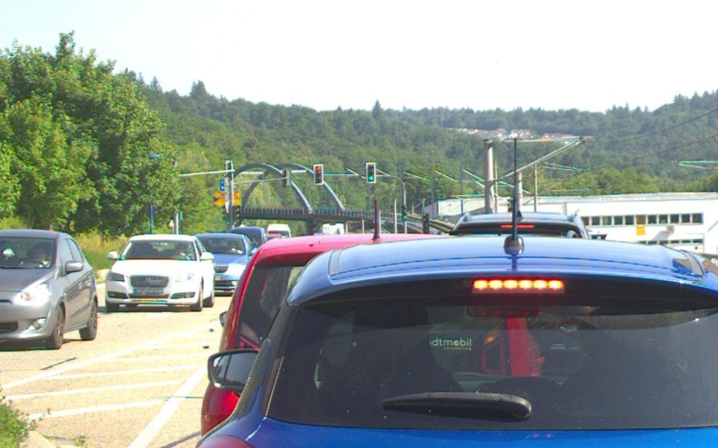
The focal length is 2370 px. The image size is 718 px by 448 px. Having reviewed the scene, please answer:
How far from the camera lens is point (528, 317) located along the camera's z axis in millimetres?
5619

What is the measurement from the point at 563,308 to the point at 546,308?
4 cm

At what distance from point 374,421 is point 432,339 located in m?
0.87

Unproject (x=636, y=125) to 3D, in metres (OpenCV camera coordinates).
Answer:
(2.26, -0.80, 19.33)

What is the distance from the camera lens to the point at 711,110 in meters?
19.4

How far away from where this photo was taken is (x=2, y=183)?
6808 cm

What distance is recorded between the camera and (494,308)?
18.2 feet

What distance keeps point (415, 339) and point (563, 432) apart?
119 centimetres

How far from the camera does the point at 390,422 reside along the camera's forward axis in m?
5.60

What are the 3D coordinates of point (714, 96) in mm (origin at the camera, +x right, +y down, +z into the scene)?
(2894, -1026, 19200)

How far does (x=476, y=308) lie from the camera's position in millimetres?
5559

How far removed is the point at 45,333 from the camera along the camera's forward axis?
29.0m

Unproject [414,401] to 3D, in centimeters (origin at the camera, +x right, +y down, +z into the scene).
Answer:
(15, 49, 653)

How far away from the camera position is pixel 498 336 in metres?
5.37

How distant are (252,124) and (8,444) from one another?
29.7 feet

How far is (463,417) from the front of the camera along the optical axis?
6465 millimetres
